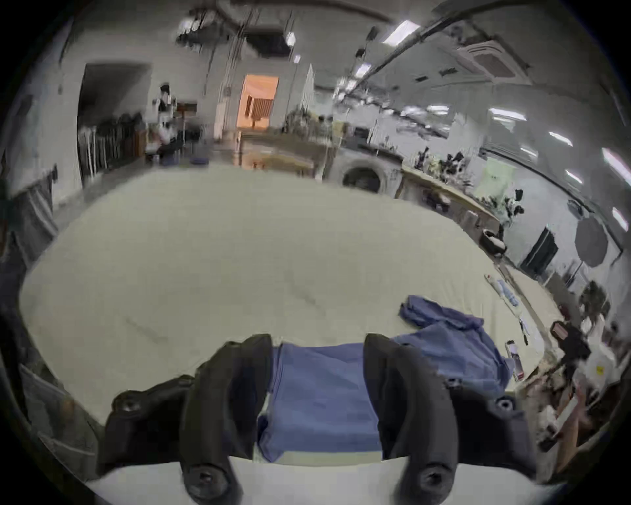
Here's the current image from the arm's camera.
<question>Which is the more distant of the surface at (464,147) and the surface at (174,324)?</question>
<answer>The surface at (464,147)</answer>
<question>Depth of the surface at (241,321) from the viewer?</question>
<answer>About 27.8 cm</answer>
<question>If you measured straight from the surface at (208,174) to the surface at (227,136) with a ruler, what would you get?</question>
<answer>About 603.3 cm</answer>
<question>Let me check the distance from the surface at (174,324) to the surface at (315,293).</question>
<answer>About 26.8 cm</answer>
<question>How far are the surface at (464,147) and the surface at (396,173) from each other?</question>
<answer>About 615.6 cm</answer>
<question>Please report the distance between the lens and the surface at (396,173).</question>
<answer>About 149.5 cm</answer>
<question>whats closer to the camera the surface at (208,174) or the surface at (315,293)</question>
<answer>The surface at (315,293)</answer>
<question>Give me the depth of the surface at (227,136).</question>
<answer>About 496.4 cm</answer>
